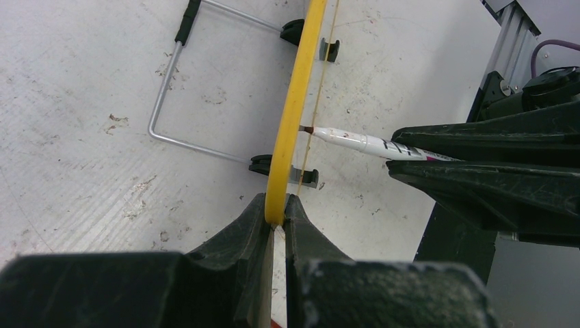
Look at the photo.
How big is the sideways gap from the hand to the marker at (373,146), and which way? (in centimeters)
Right 4.9 centimeters
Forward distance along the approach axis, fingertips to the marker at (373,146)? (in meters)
0.024 meters
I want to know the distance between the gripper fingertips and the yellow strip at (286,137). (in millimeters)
68 millimeters
